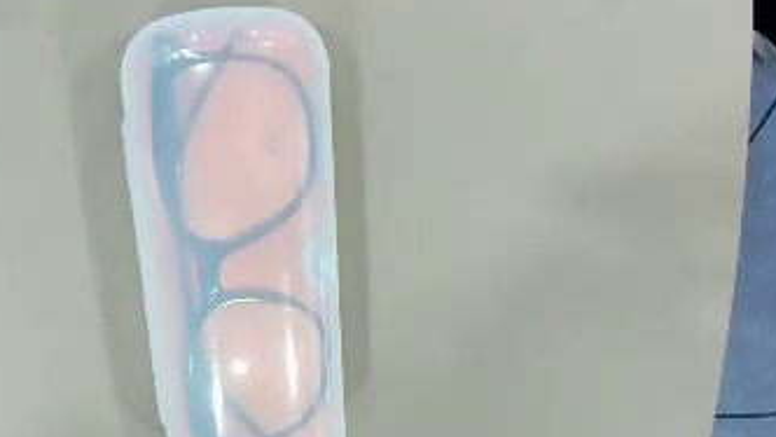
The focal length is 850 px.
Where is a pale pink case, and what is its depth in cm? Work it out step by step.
Location: (244, 253)
Endpoints: (139, 260), (337, 252)
Size in pixels = sqrt((337 - 139)^2 + (260 - 252)^2) = 198 px
True size: about 6.5 cm
Depth = focal length * true size / size in pixels = 850 * 6.5 / 198 = 27.9 cm
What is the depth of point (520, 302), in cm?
29.7
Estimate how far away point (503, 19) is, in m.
0.258
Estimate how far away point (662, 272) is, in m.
0.299
